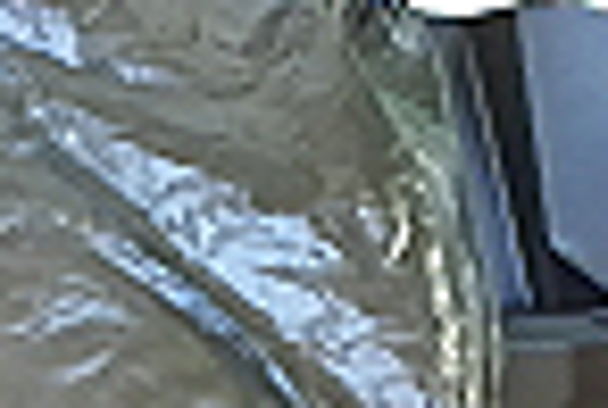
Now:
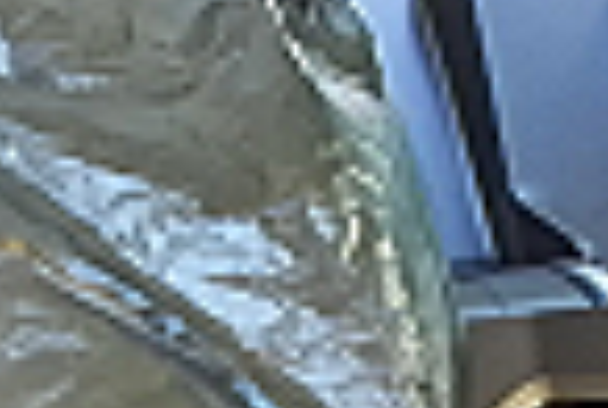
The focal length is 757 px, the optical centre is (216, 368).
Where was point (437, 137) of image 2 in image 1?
[479, 186]
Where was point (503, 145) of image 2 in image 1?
[545, 198]
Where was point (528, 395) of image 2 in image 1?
out of view
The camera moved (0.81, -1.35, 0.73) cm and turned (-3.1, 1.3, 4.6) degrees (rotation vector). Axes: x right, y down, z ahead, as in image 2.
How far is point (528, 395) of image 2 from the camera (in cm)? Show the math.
In image 1: out of view, so can't triangulate
Estimated depth ≈ 27.7 cm
